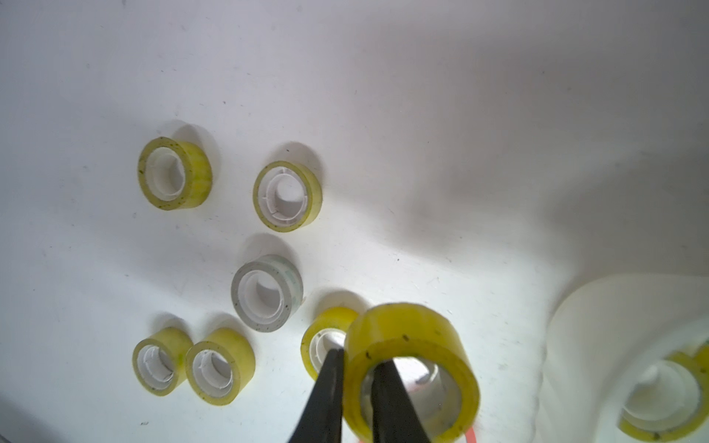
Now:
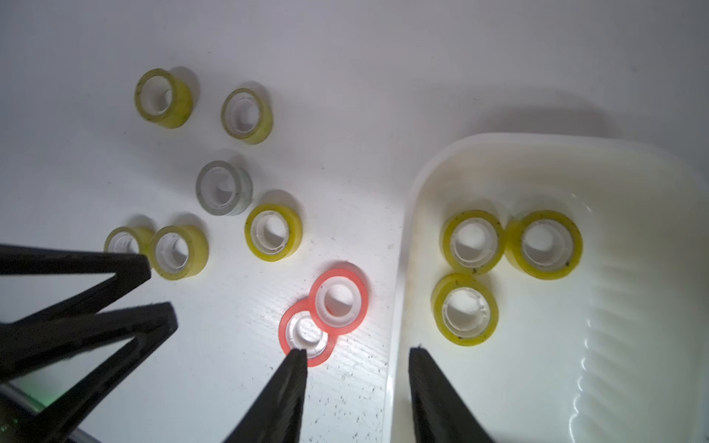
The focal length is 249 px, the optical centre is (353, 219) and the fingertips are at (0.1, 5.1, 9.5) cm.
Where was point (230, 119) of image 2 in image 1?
[266, 201]
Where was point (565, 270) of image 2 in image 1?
out of view
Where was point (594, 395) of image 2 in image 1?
out of view
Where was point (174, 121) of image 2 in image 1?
[192, 203]
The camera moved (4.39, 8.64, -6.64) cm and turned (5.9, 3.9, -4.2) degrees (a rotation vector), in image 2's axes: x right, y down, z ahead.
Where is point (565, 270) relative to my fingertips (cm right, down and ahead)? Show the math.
In image 1: out of view, so can't triangulate
Depth by eye ≈ 18.2 cm
Right of the camera ≈ 15.6 cm
Down from the camera ≈ 3.5 cm
Offset = (right, down, depth) - fingertips = (15.6, 3.5, 18.2) - (0.1, 5.1, 9.5) = (15.5, -1.6, 8.7) cm
If I closed now, would that point be between the fingertips? no
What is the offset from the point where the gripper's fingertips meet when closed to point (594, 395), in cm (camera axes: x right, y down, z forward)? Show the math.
In image 1: out of view, so can't triangulate
Depth by eye ≈ 18.9 cm
Right of the camera ≈ 18.4 cm
Down from the camera ≈ 12.5 cm
Offset = (right, down, depth) - fingertips = (18.4, 12.5, 18.9) - (0.1, 5.1, 9.5) = (18.3, 7.4, 9.4) cm
If I closed now, would that point be between the fingertips? no
